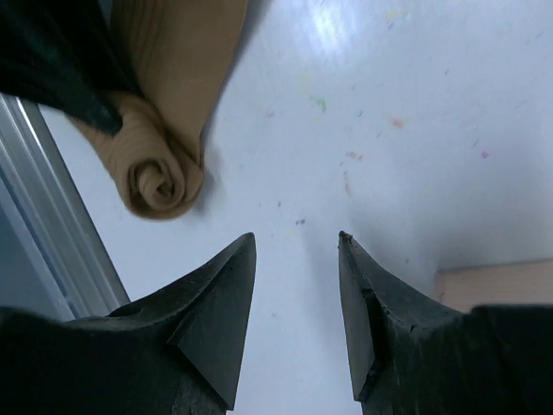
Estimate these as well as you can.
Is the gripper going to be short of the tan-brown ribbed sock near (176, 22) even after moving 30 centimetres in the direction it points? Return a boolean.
False

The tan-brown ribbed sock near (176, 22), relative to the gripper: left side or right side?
Left.

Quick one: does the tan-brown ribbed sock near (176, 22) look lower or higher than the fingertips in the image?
Higher.

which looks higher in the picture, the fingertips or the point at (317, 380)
The fingertips.

